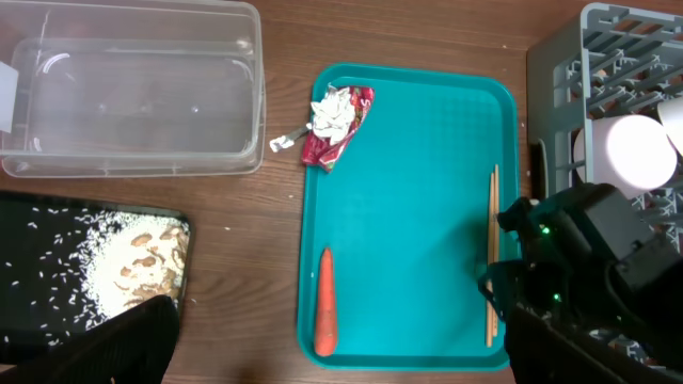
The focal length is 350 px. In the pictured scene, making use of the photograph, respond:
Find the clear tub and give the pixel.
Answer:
(129, 90)

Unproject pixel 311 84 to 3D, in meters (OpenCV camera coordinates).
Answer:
(-0.046, -0.156, 0.499)

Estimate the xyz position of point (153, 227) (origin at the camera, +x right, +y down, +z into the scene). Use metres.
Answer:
(-0.241, 0.044, 0.438)

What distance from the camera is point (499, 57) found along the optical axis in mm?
541

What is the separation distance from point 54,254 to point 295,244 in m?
0.295

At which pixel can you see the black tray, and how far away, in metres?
(30, 272), 0.418 metres

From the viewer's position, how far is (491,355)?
465 mm

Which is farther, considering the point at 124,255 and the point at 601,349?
the point at 124,255

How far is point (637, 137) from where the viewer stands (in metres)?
0.434

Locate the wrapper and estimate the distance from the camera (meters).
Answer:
[333,115], 0.458 meters

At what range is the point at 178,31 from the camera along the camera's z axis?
0.438 metres

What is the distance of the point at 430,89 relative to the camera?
51.6 centimetres

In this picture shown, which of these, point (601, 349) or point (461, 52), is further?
point (461, 52)

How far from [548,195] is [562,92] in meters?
0.142

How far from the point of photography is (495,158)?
51.1 cm

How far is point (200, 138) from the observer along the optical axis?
0.464 metres

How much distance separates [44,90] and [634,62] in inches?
33.70

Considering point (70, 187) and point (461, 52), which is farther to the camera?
point (461, 52)

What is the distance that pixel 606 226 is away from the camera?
25.6 cm

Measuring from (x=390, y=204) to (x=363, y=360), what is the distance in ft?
0.676
